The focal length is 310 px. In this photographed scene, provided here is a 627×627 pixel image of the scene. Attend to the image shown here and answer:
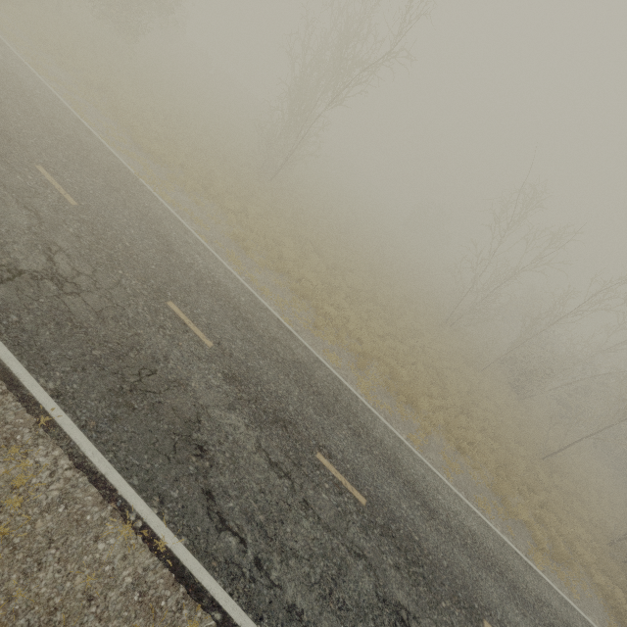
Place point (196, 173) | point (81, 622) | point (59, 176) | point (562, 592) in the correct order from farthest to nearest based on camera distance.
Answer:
point (196, 173), point (562, 592), point (59, 176), point (81, 622)

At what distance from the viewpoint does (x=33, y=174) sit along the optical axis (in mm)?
9008

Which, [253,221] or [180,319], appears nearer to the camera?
[180,319]

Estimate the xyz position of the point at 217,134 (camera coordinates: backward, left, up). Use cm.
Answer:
(-2295, 699, 1309)

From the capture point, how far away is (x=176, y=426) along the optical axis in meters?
6.63

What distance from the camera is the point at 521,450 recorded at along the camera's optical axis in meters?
17.0

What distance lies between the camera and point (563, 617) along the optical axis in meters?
9.98

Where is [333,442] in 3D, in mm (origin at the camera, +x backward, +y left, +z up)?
(-9008, -577, -3702)

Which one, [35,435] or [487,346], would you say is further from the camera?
[487,346]

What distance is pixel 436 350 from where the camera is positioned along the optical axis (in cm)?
1952

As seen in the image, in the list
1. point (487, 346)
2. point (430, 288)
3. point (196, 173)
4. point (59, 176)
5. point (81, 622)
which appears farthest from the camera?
point (430, 288)

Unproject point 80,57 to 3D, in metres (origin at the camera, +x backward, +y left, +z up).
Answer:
(-16.77, 12.44, 13.70)

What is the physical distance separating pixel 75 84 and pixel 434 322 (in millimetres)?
25677

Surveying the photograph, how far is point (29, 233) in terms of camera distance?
7637 millimetres

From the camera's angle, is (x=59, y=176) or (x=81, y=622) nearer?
(x=81, y=622)

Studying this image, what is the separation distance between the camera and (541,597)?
999cm

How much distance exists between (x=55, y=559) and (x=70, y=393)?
2617mm

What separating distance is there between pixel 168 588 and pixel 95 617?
966 mm

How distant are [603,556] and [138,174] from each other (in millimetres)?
26670

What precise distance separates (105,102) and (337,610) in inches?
849

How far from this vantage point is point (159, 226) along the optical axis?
11.0 m

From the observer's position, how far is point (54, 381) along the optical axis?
5.88 meters
